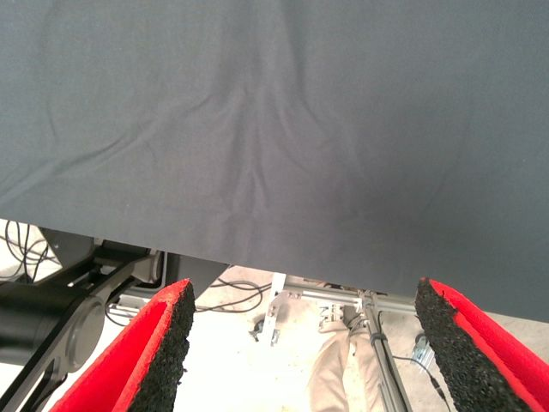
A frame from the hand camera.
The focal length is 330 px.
depth to the spot at pixel x=26, y=390: 43.0 centimetres
further back: the spot at pixel x=366, y=109 or the spot at pixel x=359, y=278: The spot at pixel x=359, y=278
distance camera to the spot at pixel x=158, y=300: 8.2 centimetres
closer to viewer the spot at pixel x=219, y=319 vs the spot at pixel x=37, y=393: The spot at pixel x=37, y=393
camera range to the spot at pixel x=449, y=144: 25.0 centimetres
spatial distance the spot at pixel x=26, y=390 to the spot at pixel x=158, y=300: 50.5 centimetres
